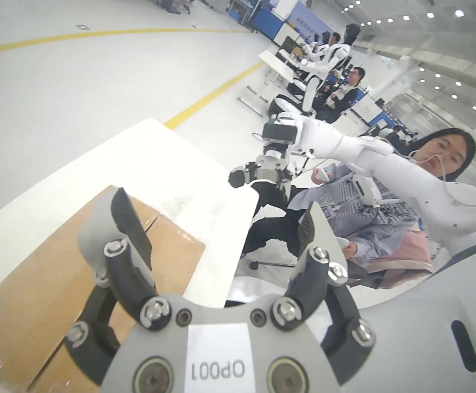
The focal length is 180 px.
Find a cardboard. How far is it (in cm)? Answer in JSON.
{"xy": [43, 295], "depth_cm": 22.6}
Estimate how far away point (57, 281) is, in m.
0.243
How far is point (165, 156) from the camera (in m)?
0.681
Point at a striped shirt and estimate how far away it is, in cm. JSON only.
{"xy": [377, 232], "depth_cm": 71.2}
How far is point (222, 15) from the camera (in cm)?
602.2
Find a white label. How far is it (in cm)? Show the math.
Location: (218, 363)
Edges: (186, 358), (252, 358)
Size in pixels = 252 − 186 = 66 px
True size ≈ 1.9 cm
Distance from the camera = focal length × true size ÷ size in pixels = 180 × 1.9 ÷ 66 = 5.2 cm
